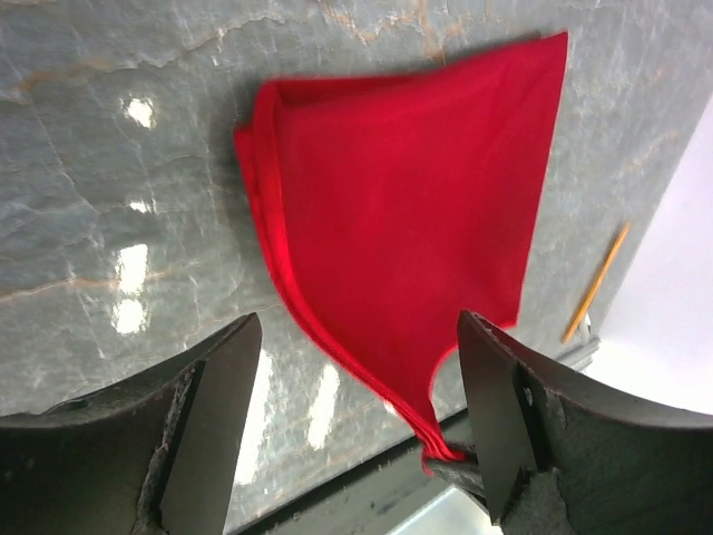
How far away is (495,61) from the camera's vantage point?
9.54 inches

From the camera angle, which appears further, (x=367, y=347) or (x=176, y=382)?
(x=367, y=347)

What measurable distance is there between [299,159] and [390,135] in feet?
0.172

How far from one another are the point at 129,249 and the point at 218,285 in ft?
0.138

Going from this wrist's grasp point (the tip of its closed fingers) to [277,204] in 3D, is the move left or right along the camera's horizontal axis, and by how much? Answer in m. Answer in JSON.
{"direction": "left", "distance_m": 0.033}

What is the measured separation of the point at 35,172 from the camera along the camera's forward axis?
0.428 feet

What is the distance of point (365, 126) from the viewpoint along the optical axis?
201mm

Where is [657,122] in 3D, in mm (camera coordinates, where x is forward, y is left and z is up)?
(509, -348, 174)

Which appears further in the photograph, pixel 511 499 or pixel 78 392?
pixel 78 392

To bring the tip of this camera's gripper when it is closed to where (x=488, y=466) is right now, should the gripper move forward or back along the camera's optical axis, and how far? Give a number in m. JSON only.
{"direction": "back", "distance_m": 0.034}

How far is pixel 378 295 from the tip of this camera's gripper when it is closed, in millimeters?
107

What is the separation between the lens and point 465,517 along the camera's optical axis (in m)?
0.644

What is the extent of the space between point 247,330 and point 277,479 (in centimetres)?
19.3

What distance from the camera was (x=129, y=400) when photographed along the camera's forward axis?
7.7 centimetres

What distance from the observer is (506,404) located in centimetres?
10.0

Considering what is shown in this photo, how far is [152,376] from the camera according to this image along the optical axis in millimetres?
91

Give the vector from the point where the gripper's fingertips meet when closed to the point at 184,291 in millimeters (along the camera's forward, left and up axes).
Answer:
(32, 73, 9)

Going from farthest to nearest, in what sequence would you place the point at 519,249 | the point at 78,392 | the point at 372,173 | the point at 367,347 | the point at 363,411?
the point at 519,249
the point at 363,411
the point at 367,347
the point at 372,173
the point at 78,392

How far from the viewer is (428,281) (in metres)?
0.283

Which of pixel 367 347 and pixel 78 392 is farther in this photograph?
pixel 367 347

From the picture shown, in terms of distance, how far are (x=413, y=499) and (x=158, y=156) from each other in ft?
1.445

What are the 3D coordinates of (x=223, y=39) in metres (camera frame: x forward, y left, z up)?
(0.151, 0.049, 0.080)

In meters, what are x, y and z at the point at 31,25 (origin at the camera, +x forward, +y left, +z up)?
(0.117, 0.089, 0.066)

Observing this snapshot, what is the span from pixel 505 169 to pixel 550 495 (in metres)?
0.248

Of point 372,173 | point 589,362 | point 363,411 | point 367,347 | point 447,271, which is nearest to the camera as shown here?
point 372,173

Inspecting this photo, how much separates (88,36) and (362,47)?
107 millimetres

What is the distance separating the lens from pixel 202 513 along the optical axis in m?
0.096
